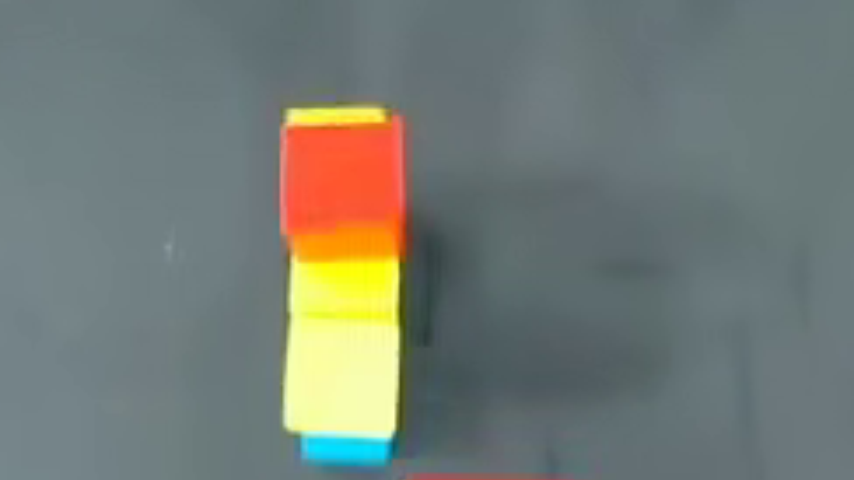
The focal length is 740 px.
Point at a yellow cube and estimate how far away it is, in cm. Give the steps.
Position in the image: (344, 362)
Edge pixels: (338, 437), (346, 322)
Size in the image = √((346 - 338)² + (437 - 322)²) = 115 px
Actual size ≈ 3.1 cm
Depth = focal length · actual size / size in the image = 740 · 3.1 / 115 = 19.9 cm
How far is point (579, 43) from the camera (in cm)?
33.4
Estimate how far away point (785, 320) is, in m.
0.309
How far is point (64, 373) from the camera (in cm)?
26.5
